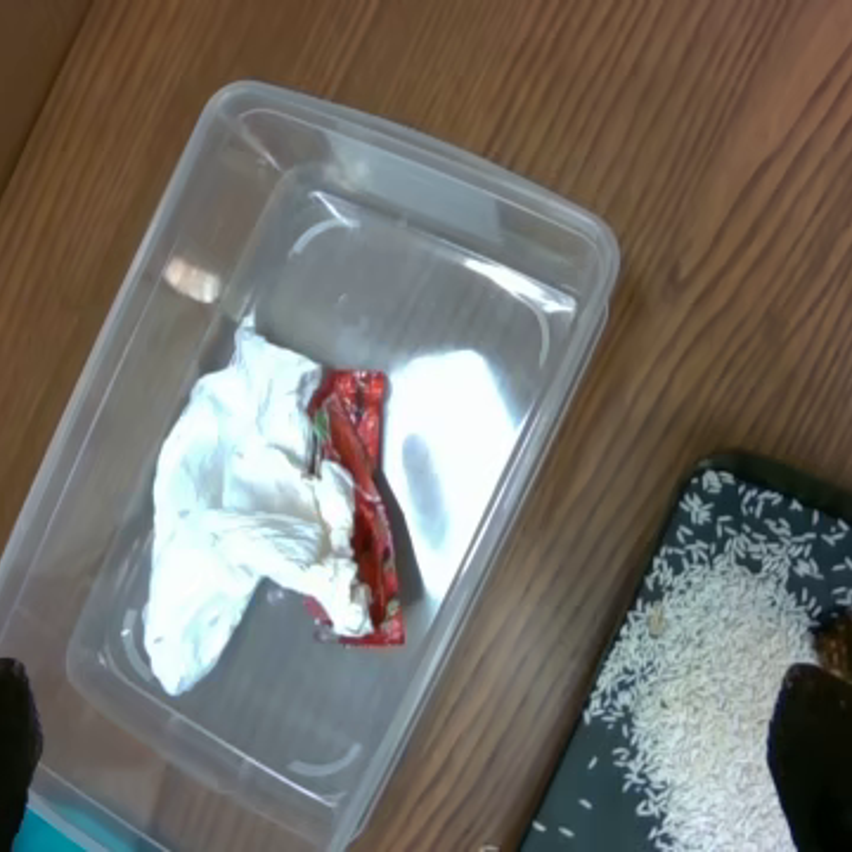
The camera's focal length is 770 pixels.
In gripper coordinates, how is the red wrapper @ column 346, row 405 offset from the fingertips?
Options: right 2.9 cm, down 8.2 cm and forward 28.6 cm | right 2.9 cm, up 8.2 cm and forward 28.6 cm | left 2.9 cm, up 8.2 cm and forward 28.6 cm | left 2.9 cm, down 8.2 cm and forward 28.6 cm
left 2.9 cm, down 8.2 cm and forward 28.6 cm

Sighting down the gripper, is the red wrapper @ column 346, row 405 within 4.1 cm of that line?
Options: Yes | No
No

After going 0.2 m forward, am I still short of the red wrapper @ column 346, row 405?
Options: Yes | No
Yes

